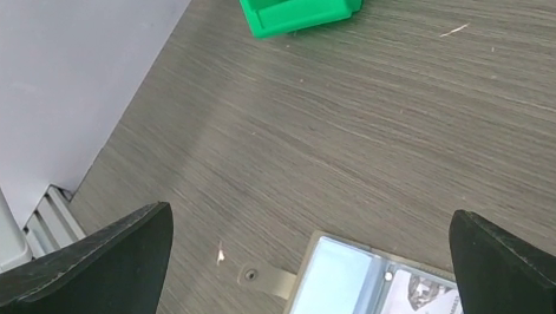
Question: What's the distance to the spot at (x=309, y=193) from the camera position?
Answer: It's about 0.449 m away.

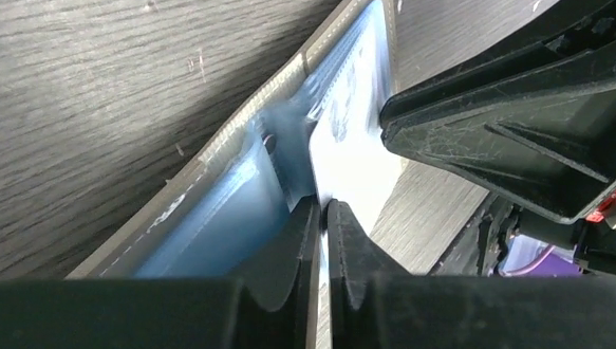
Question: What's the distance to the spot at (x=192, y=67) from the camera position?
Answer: It's about 0.113 m away.

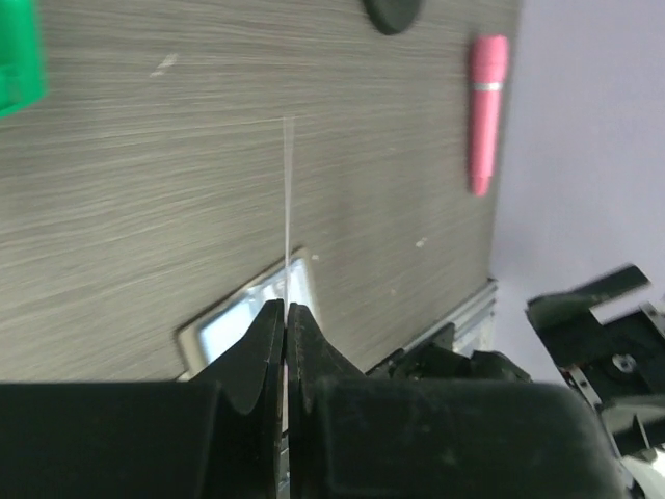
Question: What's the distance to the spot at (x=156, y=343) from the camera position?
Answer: It's about 0.341 m away.

